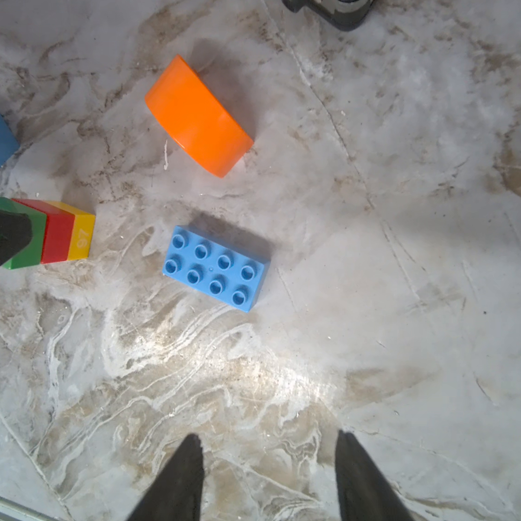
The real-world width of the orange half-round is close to 3.1 cm.
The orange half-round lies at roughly 17.3 cm from the camera.
